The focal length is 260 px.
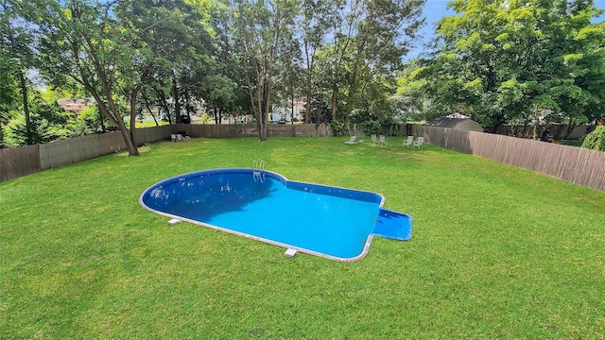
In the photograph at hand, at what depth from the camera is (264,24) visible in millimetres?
14766

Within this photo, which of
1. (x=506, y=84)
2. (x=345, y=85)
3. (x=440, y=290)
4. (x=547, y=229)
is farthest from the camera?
(x=345, y=85)

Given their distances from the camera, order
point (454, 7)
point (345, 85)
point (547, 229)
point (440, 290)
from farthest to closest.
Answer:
1. point (345, 85)
2. point (454, 7)
3. point (547, 229)
4. point (440, 290)

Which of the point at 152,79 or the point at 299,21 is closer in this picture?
the point at 152,79

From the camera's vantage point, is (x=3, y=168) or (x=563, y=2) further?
(x=563, y=2)

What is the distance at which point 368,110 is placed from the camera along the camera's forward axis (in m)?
21.2

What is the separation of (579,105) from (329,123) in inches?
569

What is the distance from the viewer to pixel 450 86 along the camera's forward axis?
14.7 metres

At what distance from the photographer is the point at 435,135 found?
632 inches

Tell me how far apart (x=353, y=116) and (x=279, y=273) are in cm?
1937

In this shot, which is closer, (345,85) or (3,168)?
(3,168)

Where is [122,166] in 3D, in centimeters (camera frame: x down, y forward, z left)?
(-13, 1020, 708)

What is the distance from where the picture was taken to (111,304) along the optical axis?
317cm

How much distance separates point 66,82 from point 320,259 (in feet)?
46.1

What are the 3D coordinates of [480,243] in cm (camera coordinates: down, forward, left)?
(130, 461, -316)

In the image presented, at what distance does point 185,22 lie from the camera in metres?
14.1

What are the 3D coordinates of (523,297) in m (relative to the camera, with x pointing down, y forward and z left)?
(1.64, 3.35, -2.84)

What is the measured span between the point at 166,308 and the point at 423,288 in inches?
129

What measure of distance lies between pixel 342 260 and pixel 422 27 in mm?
19028

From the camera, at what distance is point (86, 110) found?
15797 millimetres

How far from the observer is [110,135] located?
13.5m

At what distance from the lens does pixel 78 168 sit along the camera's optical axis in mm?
9945

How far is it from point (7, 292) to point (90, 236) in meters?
1.42
